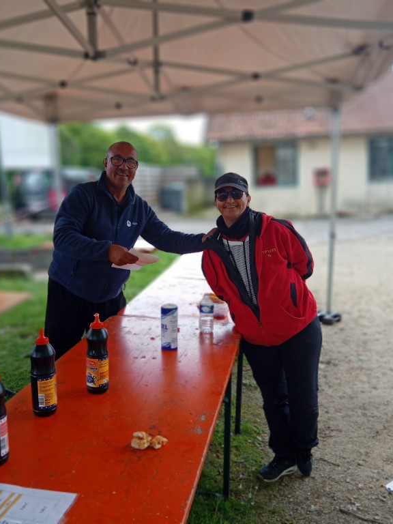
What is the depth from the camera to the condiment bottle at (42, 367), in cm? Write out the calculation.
Edges: (41, 328), (45, 416)
Actual size across the view ~ 27.9 cm
Apparent size = sqrt((45 - 41)**2 + (416 - 328)**2) = 88 px
Focal length ~ 570 px
Depth = focal length * actual size / apparent size = 570 * 27.9 / 88 = 180.7 cm
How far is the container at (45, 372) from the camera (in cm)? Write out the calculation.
Edges: (40, 329), (46, 416)
Actual size across the view ~ 27.8 cm
Apparent size = sqrt((46 - 40)**2 + (416 - 329)**2) = 87 px
Depth = focal length * actual size / apparent size = 570 * 27.8 / 87 = 182.1 cm
